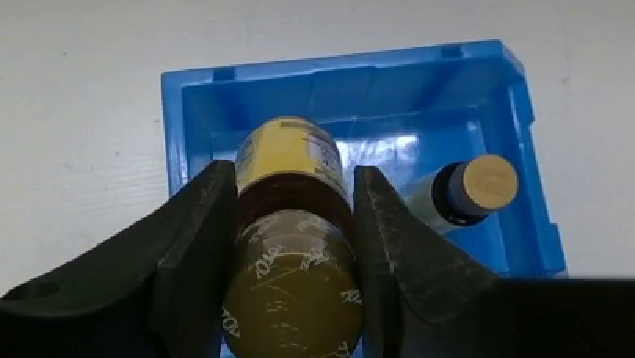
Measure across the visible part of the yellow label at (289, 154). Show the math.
Real size ≈ 2.7 cm
Opposite edges: (239, 152), (341, 158)
Size in pixels = √((341 - 239)² + (158 - 152)²) = 102 px
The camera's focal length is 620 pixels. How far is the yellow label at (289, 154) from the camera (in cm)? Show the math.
Distance from the camera = focal length × real size / size in pixels = 620 × 2.7 / 102 = 16.4 cm
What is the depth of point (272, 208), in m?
0.130
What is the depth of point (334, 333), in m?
0.109
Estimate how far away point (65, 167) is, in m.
0.449
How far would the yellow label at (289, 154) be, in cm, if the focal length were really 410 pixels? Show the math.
Distance from the camera = focal length × real size / size in pixels = 410 × 2.7 / 102 = 10.9 cm
